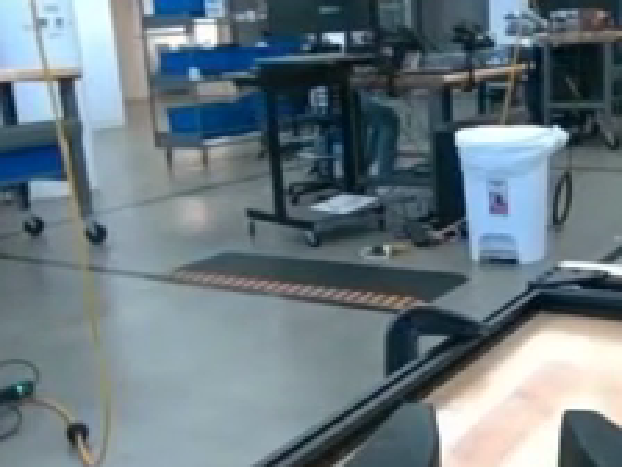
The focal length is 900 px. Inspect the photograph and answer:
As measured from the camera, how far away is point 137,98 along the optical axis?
6660 mm

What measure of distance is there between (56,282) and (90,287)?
24.6 centimetres

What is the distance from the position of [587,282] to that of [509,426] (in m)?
0.294

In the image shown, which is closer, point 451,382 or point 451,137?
point 451,382

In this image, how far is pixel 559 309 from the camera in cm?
79.4

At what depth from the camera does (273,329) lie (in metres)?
3.510

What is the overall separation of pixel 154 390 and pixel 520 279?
5.460ft

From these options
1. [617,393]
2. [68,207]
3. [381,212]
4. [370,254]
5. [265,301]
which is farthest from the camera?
[68,207]

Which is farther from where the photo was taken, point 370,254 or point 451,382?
point 370,254

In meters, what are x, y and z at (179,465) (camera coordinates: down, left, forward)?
(0.631, 0.351, 2.464)

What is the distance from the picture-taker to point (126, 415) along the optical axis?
9.250ft

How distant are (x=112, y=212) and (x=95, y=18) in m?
1.411

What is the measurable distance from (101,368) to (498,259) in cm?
183.3

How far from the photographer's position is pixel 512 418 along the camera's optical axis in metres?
0.590

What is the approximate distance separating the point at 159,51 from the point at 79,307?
2.521m

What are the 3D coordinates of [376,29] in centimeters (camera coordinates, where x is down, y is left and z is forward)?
(-105.4, -35.2, 473.7)

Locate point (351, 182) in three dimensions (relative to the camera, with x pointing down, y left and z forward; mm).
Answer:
(-286, -243, 5154)

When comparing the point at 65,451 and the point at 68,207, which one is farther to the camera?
the point at 68,207

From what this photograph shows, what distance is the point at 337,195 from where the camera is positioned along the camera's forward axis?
16.773 ft

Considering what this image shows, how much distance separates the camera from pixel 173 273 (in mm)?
4385

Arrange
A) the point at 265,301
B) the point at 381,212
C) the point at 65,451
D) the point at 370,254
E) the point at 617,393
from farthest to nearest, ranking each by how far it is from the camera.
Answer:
the point at 381,212 → the point at 370,254 → the point at 265,301 → the point at 65,451 → the point at 617,393

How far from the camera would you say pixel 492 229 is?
403.6cm

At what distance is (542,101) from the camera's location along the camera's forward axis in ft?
17.959
